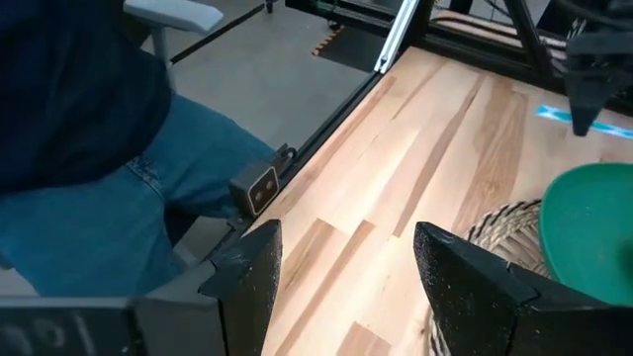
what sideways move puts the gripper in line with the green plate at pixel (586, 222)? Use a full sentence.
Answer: Centering the tool tip on the green plate at pixel (586, 222) calls for a sideways translation of 278 mm right.
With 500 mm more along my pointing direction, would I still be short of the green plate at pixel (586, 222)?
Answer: No.
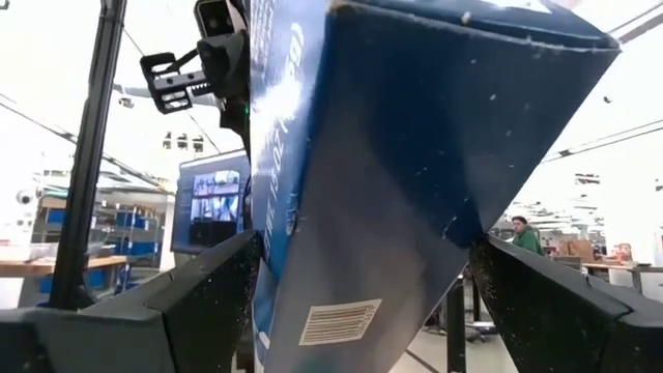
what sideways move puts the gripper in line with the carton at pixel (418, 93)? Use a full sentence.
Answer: Centering the tool tip on the carton at pixel (418, 93) calls for a sideways translation of 5 mm right.
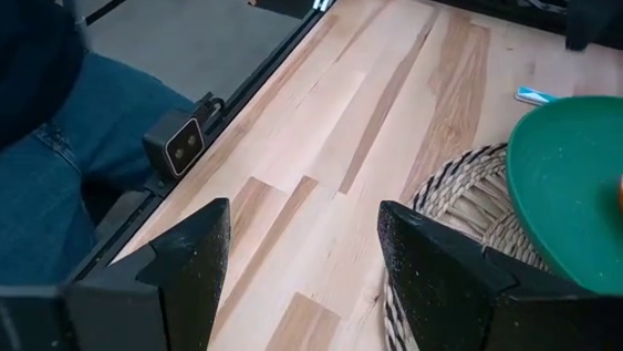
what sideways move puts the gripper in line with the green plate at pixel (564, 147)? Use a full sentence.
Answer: Centering the tool tip on the green plate at pixel (564, 147) calls for a sideways translation of 270 mm right.
